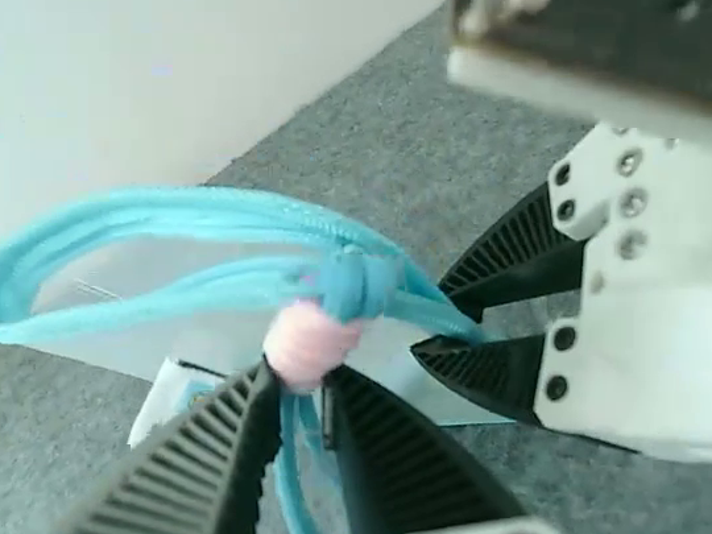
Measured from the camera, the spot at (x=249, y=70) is 466 mm away.
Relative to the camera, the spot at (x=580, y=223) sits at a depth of 158 mm.
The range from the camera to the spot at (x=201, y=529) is 79 mm.
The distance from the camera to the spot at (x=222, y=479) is 89 mm.
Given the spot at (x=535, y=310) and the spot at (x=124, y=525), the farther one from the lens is the spot at (x=535, y=310).
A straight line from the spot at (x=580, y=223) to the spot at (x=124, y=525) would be 128 mm long.
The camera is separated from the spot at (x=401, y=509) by 84 mm.
